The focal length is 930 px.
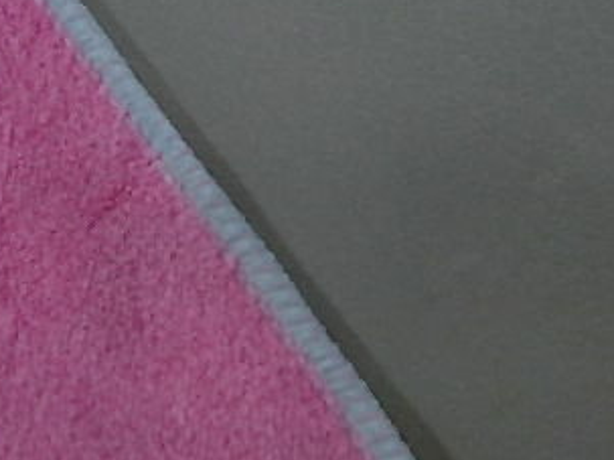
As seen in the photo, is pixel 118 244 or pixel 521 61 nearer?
pixel 521 61

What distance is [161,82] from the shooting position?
0.19 m

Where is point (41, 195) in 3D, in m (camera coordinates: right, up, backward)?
(-0.054, 0.007, -0.193)

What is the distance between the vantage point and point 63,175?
0.628 feet

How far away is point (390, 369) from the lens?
0.17 meters

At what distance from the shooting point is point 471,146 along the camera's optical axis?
0.16 meters

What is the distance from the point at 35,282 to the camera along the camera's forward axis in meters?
0.19

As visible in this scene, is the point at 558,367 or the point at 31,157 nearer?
the point at 558,367

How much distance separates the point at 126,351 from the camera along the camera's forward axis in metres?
0.18

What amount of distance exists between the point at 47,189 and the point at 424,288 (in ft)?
0.27

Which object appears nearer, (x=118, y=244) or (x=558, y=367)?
(x=558, y=367)

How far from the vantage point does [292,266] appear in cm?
17.5

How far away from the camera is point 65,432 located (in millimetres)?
187

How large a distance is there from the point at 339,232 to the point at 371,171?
0.01 m

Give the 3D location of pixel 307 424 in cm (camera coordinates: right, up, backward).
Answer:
(0.0, -3.5, -16.8)

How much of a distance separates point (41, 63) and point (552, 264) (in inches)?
4.38

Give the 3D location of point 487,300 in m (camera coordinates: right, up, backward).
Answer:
(0.031, -0.012, -0.160)

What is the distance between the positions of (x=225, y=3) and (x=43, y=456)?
3.83 inches

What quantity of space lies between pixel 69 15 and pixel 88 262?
0.05 m

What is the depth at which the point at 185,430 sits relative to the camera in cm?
17.7
